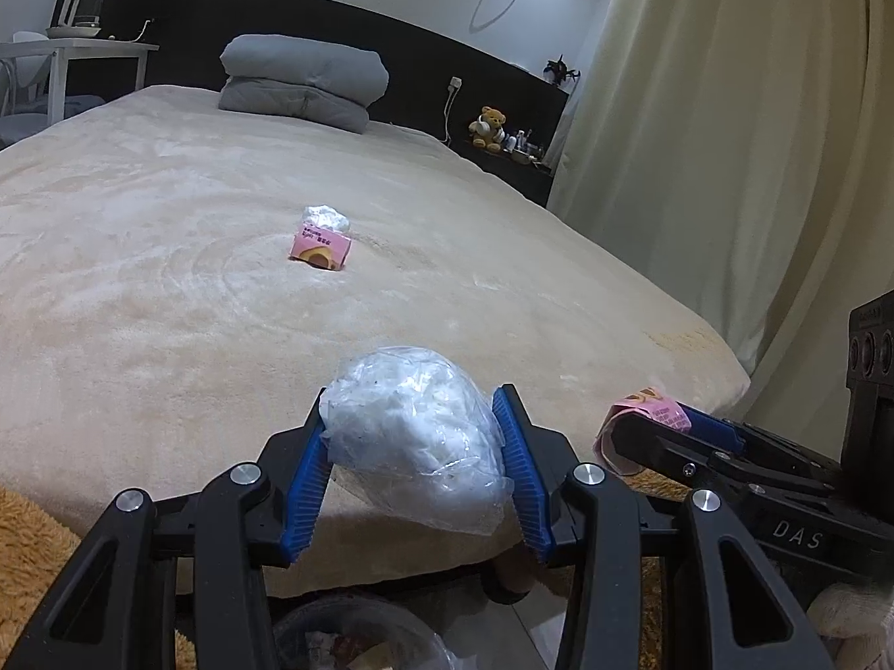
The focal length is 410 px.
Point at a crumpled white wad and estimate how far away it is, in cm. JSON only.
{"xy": [326, 216], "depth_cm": 48.5}
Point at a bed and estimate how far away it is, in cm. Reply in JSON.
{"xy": [88, 320], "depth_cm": 23.1}
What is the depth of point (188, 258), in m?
0.358
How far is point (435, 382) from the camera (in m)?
0.101
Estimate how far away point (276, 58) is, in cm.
130.3
